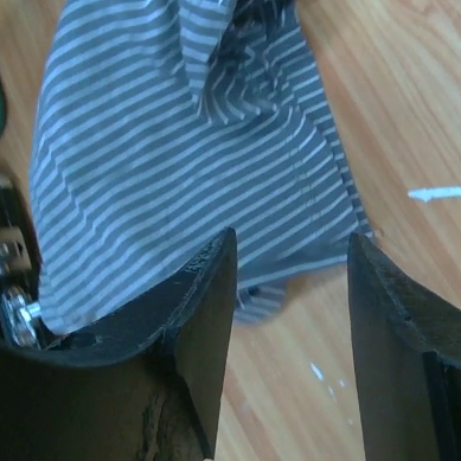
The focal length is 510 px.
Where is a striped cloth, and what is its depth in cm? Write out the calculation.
Location: (189, 148)
Endpoints: (35, 121), (325, 98)
Span in the image = sqrt((325 - 35)^2 + (121 - 98)^2) = 291 px
Physical span: about 12.8 cm
Distance = focal length * physical span / span in the image = 510 * 12.8 / 291 = 22.4 cm
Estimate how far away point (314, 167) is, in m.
0.231
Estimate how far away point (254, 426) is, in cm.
26.6
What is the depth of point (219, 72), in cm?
23.3
